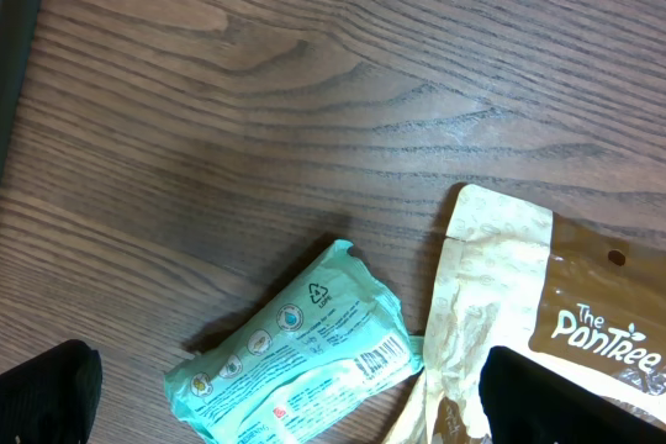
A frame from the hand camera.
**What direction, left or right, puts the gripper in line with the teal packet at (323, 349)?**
right

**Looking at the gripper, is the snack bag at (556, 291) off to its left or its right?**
right

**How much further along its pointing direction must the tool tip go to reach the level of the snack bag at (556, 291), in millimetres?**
70

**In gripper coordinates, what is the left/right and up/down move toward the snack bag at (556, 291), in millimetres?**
right by 117, then down by 29

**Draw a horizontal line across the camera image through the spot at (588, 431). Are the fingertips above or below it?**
above

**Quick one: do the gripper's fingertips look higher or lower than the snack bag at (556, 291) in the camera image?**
lower

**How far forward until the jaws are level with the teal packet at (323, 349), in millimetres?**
75

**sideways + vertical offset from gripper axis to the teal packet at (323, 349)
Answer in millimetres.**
right by 19, then down by 67

